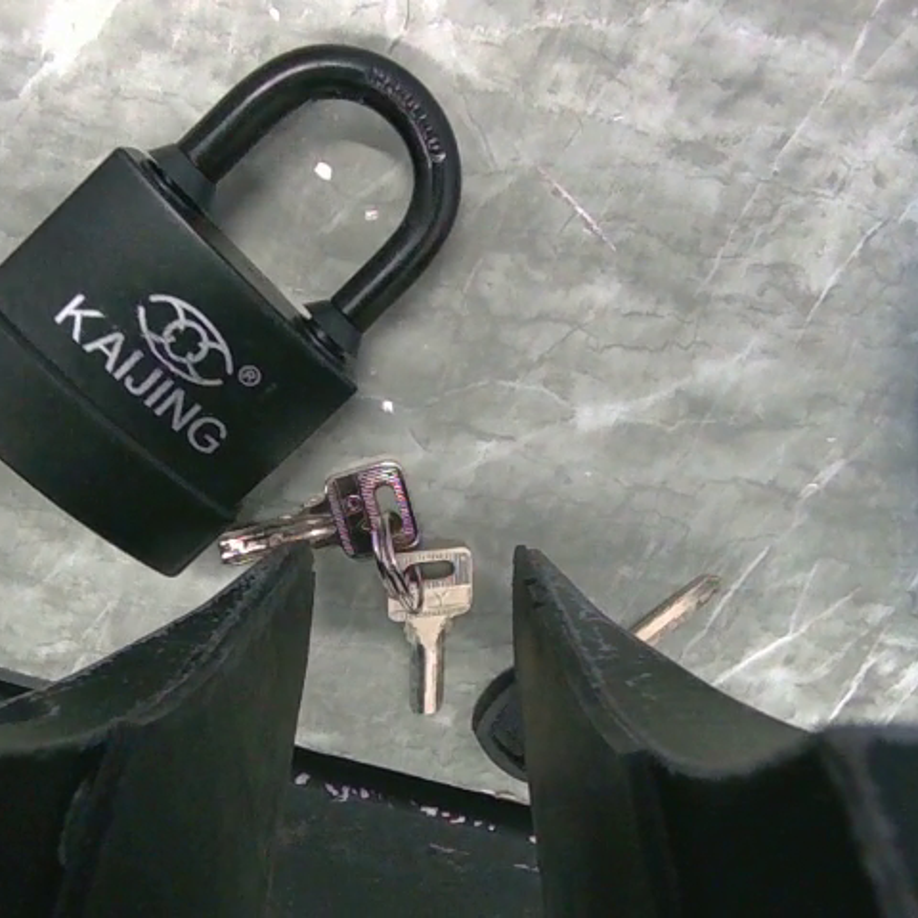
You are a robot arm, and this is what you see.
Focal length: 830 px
Tell me the coordinates of the black padlock in the camera's frame of reference, where the axes are x right, y up, z backward, in inches. Answer: (-2.0, 0.7, -5.0)
With the camera at the origin and axes x right, y up, z backward, what are the coordinates of the key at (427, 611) in inches? Answer: (-0.1, -1.2, -6.8)
